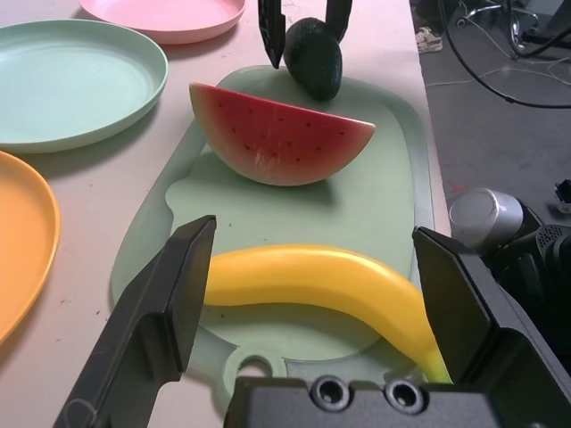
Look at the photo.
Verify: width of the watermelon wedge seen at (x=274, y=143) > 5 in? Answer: No
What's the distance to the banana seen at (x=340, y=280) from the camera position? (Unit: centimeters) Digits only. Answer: 19.7
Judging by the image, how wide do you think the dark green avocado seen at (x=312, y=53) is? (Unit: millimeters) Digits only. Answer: 57
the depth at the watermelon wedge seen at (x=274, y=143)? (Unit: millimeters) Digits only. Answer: 250
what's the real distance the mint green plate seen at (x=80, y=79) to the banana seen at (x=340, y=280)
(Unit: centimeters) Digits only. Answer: 31.7
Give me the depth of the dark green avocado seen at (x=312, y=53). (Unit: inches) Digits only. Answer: 13.5
